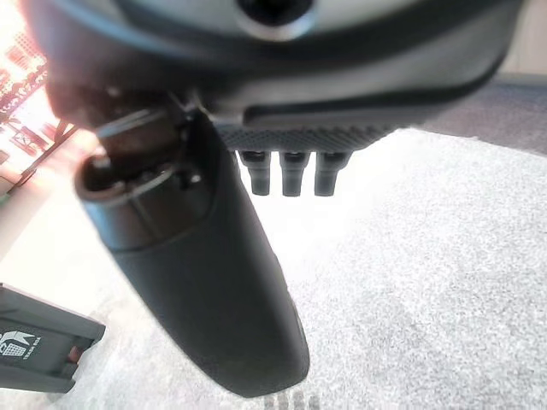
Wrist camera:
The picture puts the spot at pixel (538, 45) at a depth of 45.4cm.
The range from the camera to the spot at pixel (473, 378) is 36.5cm.
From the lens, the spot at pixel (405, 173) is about 63.5cm away.
